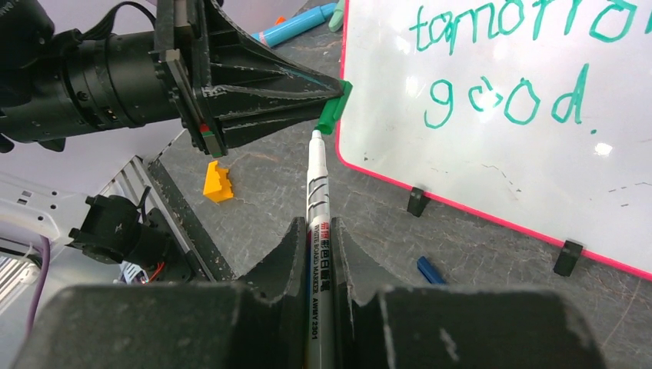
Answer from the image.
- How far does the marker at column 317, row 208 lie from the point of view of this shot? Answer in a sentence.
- The marker at column 317, row 208 lies at roughly 13.7 centimetres from the camera.
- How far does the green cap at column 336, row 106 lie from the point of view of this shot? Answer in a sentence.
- The green cap at column 336, row 106 lies at roughly 20.7 centimetres from the camera.
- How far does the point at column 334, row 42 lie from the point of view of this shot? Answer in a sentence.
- The point at column 334, row 42 lies at roughly 63.4 centimetres from the camera.
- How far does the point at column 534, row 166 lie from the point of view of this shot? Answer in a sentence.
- The point at column 534, row 166 lies at roughly 29.6 centimetres from the camera.
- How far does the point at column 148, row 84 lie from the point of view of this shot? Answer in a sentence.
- The point at column 148, row 84 lies at roughly 20.1 centimetres from the camera.
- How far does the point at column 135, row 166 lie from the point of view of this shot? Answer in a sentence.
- The point at column 135, row 166 lies at roughly 74.8 centimetres from the camera.
